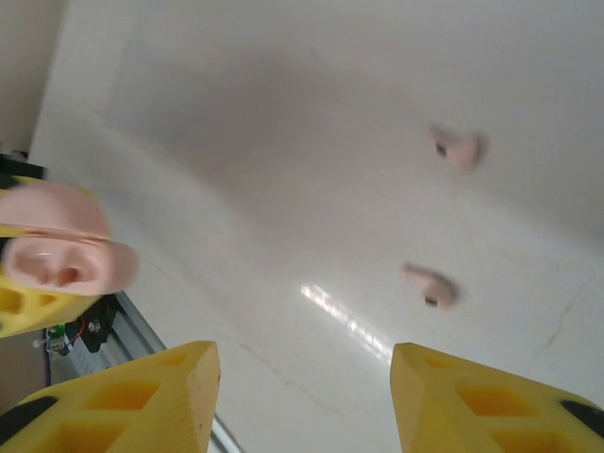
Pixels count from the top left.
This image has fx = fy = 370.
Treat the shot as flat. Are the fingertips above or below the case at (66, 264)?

below

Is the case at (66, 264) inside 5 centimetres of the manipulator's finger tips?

no

